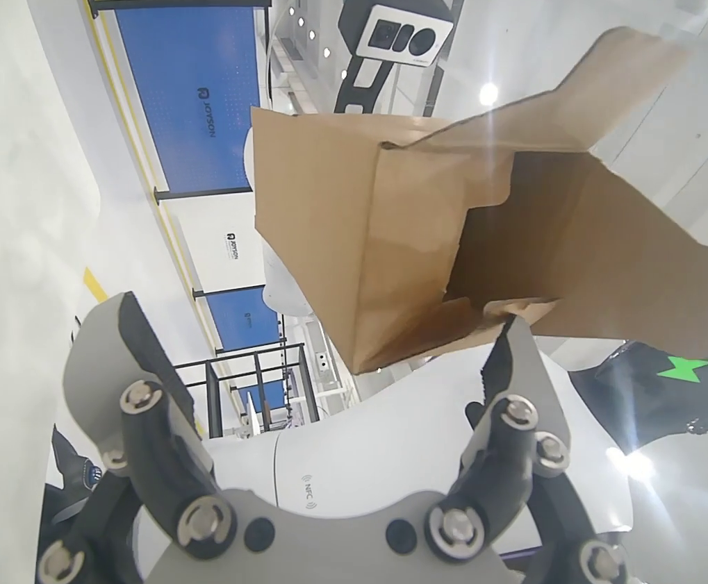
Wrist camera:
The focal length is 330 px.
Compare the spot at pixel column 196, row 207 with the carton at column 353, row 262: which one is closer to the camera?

The carton at column 353, row 262.

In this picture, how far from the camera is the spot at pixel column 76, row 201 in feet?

1.3 ft.

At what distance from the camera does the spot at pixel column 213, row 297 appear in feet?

13.6 ft.

